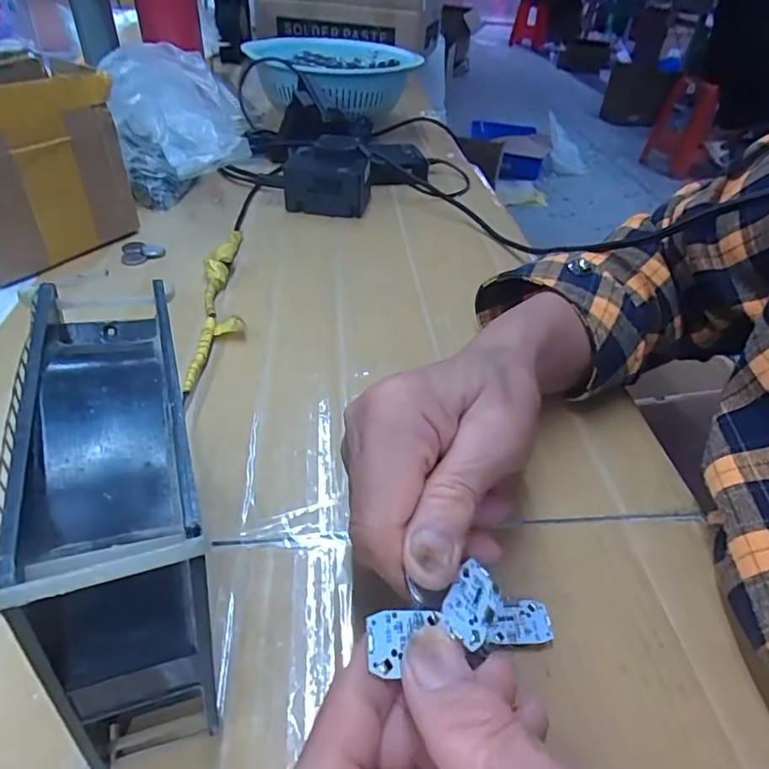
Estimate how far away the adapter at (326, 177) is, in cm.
51.8
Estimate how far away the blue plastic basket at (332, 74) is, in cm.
68.9
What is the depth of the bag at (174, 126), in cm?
49.1
